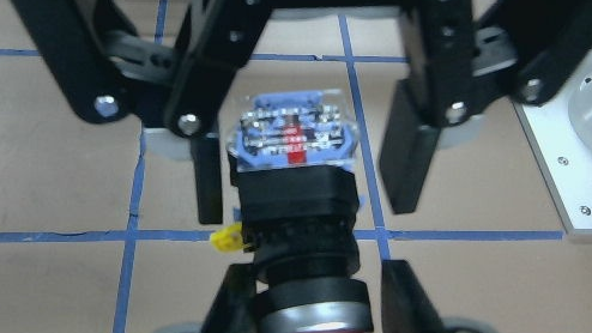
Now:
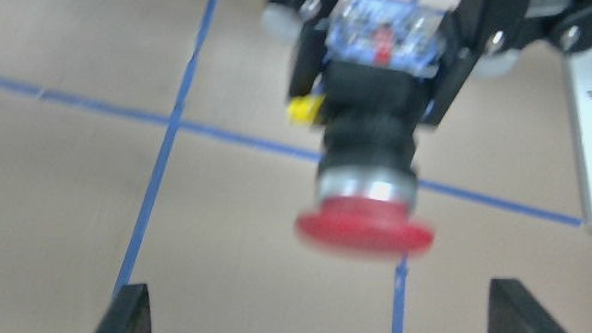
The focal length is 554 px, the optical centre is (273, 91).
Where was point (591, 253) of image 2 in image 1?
[581, 262]
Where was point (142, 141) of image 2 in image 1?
[101, 264]
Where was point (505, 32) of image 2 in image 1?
moved
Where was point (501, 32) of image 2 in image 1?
moved
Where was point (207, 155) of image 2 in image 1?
[173, 261]
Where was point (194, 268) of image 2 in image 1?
out of view
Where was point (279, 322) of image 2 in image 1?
out of view
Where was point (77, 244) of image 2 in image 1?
out of view
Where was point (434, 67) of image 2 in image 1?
moved
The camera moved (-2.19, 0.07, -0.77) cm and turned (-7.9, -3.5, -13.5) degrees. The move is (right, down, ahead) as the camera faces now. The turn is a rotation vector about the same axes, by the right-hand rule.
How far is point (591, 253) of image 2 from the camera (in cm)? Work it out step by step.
Match in image 1: (581, 262)
Lens distortion: small
Corrected for the turn = (581, 262) rotated by (7.9, 3.5, 13.5) degrees = (573, 256)
Shift in x = 573 − 591 = -18 px
Pixels from centre = 573 − 273 = 300 px
Depth = (focal length × move right − pixels from centre × move ahead) ÷ shift = (554 × (-2.19) − 300 × (-0.77)) ÷ (-18) = (-1213.26 − (-231)) ÷ (-18) = -982.26 ÷ (-18) = 54.6 cm
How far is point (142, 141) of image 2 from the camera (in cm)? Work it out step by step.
Match in image 1: (101, 264)
Lens distortion: small
Corrected for the turn = (101, 264) rotated by (7.9, 3.5, 13.5) degrees = (116, 143)
Shift in x = 116 − 142 = -26 px
Pixels from centre = 116 − 273 = -157 px
Depth = (focal length × move right − pixels from centre × move ahead) ÷ shift = (554 × (-2.19) − (-157) × (-0.77)) ÷ (-26) = (-1213.26 − 120.89) ÷ (-26) = -1334.15 ÷ (-26) = 51.3 cm
